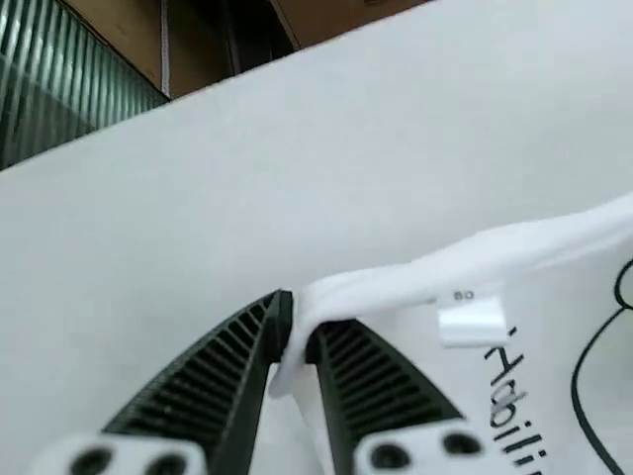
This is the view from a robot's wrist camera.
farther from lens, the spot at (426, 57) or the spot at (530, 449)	The spot at (426, 57).
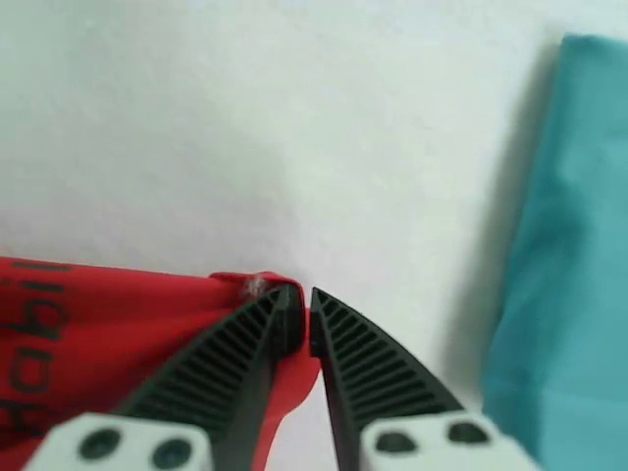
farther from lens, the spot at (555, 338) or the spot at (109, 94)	The spot at (109, 94).
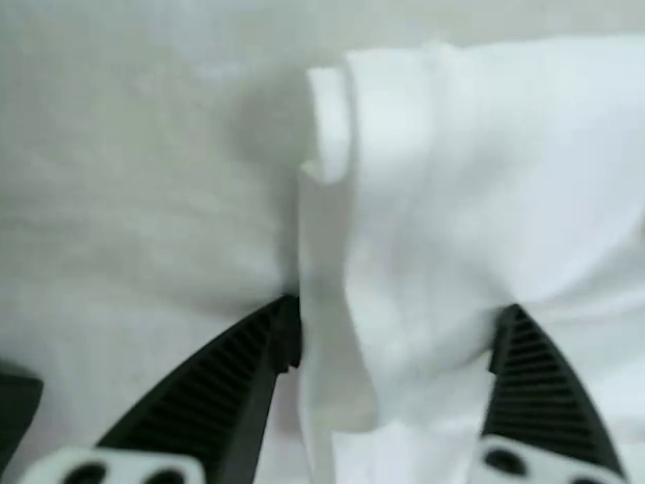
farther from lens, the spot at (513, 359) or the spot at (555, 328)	The spot at (555, 328).
